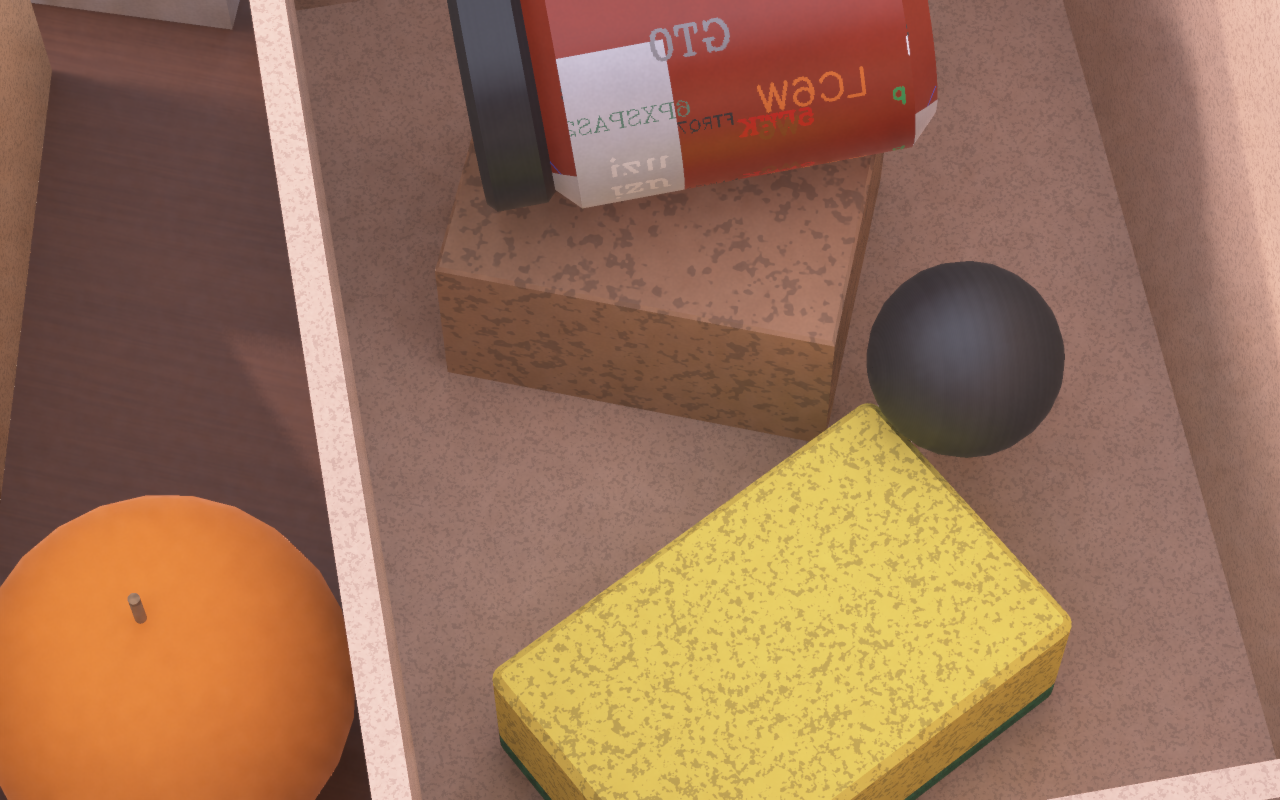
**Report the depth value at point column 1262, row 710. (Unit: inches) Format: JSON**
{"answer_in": 29.0}

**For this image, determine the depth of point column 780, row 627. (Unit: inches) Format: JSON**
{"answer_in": 27.7}

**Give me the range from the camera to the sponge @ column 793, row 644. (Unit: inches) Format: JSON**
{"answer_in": 27.6}

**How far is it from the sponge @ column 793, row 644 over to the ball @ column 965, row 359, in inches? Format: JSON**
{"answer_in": 2.8}

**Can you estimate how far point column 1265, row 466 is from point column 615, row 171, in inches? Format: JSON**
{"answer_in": 5.9}

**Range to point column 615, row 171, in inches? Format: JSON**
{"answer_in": 27.5}

